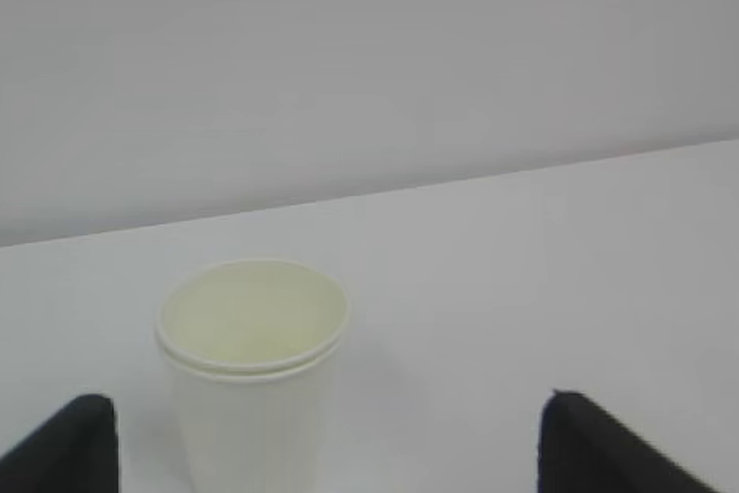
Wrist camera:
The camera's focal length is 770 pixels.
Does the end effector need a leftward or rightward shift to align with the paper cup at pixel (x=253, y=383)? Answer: Left.
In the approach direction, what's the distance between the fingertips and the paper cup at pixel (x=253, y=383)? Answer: 12.9 cm.
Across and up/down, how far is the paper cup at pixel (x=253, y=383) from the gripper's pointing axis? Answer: Left 2.4 cm, down 6.6 cm.
